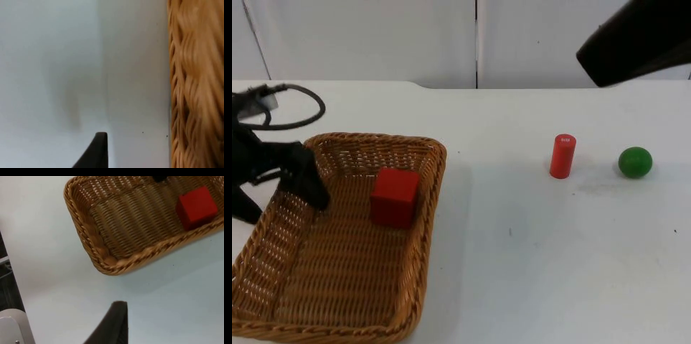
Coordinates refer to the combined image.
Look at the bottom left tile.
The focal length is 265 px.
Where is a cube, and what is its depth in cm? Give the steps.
Position in the image: (196, 206)
Edge pixels: (178, 216), (214, 200)
Span in the image = √((214 − 178)² + (216 − 200)²) = 39 px
Actual span ≈ 6.5 cm
Distance from the camera = focal length × actual span / span in the image = 265 × 6.5 / 39 = 44.2 cm
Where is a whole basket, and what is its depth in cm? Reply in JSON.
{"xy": [108, 222], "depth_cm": 48.4}
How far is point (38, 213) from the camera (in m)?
0.509
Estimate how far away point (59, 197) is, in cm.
52.2
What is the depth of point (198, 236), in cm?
41.9
